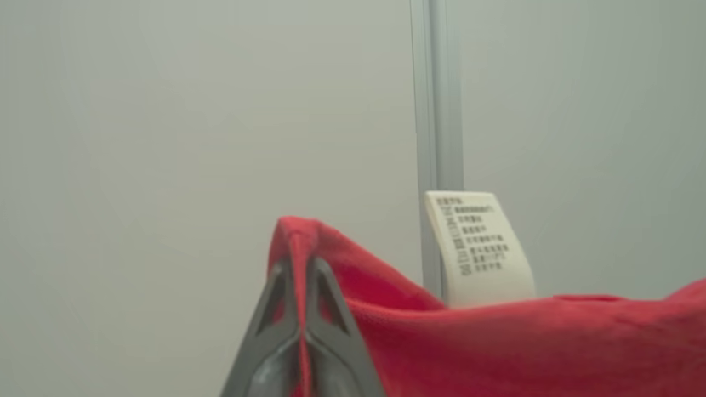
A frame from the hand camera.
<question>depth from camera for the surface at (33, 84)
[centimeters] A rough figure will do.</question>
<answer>Close to 39 cm.</answer>
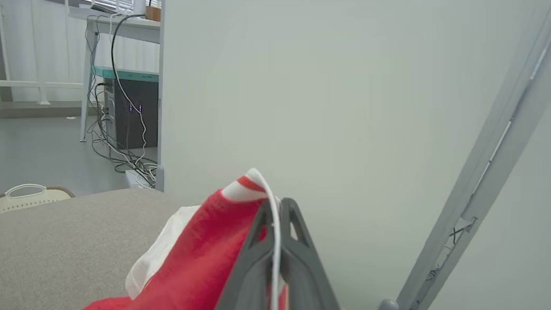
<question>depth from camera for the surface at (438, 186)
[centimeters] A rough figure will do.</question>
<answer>Close to 52 cm.</answer>
